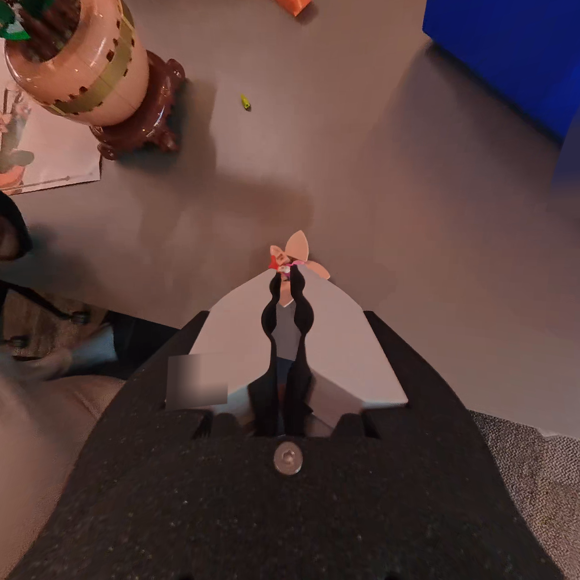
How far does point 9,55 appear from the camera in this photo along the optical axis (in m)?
0.144

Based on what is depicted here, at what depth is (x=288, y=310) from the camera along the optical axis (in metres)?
0.168

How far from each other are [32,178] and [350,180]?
0.986ft

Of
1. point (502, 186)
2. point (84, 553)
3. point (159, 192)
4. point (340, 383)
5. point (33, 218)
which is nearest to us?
point (84, 553)

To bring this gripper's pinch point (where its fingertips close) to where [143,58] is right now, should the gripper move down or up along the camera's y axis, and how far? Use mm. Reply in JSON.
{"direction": "up", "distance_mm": 139}

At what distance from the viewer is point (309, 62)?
17.9cm

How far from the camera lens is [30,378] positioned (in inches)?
9.04

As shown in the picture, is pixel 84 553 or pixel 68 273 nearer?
pixel 84 553

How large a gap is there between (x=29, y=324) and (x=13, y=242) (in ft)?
4.703

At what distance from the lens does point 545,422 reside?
0.130 meters

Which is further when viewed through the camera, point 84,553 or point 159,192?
point 159,192

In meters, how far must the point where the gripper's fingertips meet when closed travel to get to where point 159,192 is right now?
0.139

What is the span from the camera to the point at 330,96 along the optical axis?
17.3 centimetres

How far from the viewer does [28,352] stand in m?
1.158

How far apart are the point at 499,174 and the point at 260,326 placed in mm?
168

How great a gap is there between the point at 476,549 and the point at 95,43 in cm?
24.1

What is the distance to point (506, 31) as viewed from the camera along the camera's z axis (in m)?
0.117

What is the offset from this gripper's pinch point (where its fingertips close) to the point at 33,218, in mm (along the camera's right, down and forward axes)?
(-243, -58, 88)

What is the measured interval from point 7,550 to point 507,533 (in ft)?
0.740

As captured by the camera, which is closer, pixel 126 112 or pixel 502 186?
pixel 502 186

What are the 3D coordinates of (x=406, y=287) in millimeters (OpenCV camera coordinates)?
(73, -2, 152)

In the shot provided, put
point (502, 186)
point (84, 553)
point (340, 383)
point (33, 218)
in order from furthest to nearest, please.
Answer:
point (33, 218) > point (502, 186) > point (340, 383) > point (84, 553)

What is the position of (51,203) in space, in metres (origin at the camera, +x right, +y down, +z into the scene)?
(-0.223, -0.081, 0.228)

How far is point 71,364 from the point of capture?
10.73 inches

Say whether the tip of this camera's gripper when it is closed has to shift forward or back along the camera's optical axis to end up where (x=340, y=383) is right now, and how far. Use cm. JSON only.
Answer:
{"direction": "back", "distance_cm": 7.5}

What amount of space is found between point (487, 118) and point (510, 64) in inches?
1.05

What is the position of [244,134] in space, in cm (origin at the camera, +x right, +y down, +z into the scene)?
(-3.5, -11.9, 18.7)
